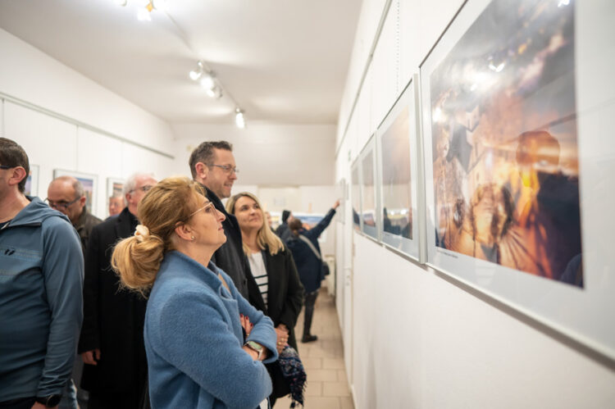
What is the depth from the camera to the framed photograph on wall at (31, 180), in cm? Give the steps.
Edge pixels: (33, 164), (30, 196)
True size across the view: about 36.1 cm
Apparent size = sqrt((33 - 30)^2 + (196 - 164)^2) = 32 px
Focal length: about 340 px
Distance from the camera = focal length * true size / apparent size = 340 * 36.1 / 32 = 383.6 cm
